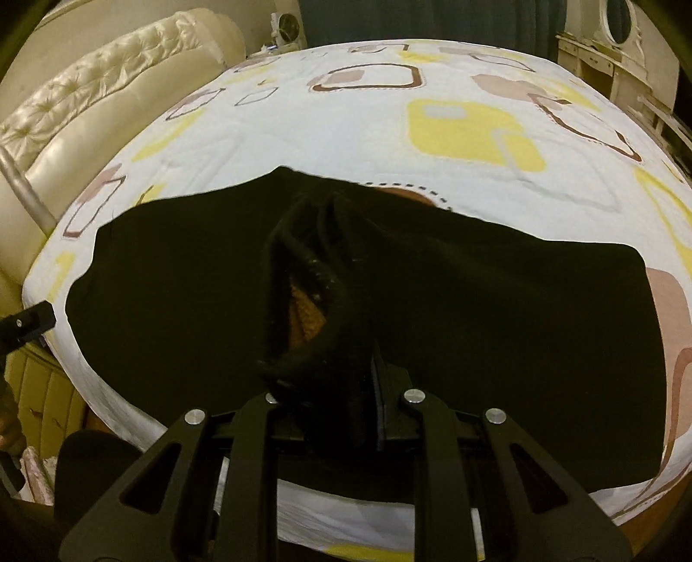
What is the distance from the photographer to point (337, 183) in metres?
0.21

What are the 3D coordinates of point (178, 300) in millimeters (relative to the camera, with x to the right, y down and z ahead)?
(-128, 17, 174)

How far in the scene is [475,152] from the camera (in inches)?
8.97

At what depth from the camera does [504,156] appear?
0.715 ft

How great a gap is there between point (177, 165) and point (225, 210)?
267 millimetres

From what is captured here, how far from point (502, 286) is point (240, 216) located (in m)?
0.20

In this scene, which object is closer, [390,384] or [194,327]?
[390,384]

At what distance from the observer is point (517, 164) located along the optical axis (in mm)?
209

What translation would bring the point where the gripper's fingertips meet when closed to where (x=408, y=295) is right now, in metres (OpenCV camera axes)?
(0.034, -0.028, 0.014)

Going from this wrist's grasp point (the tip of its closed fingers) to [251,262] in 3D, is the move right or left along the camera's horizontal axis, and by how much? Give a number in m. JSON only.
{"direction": "left", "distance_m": 0.067}

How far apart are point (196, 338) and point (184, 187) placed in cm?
25.1

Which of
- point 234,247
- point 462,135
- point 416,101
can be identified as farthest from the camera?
point 416,101

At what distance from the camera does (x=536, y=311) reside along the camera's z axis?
4.72 inches

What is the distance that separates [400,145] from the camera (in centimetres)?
25.0

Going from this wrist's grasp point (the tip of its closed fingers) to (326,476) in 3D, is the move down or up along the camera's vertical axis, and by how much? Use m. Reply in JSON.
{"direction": "down", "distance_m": 0.058}

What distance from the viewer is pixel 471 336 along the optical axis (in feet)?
0.41

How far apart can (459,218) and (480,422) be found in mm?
142

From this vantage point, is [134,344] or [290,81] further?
[290,81]

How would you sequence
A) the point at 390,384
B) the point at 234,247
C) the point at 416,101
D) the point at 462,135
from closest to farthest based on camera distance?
1. the point at 390,384
2. the point at 234,247
3. the point at 462,135
4. the point at 416,101

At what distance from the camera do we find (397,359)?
0.13 meters

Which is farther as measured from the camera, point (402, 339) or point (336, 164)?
point (336, 164)

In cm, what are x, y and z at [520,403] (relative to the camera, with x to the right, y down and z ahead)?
(8.9, 6.3, 10.2)

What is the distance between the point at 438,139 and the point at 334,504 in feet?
1.06

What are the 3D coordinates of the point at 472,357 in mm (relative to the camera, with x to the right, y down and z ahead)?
(65, 40, 120)

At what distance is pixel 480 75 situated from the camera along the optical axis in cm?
39.9

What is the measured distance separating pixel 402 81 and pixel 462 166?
0.31 meters

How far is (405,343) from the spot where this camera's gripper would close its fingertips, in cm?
3.0
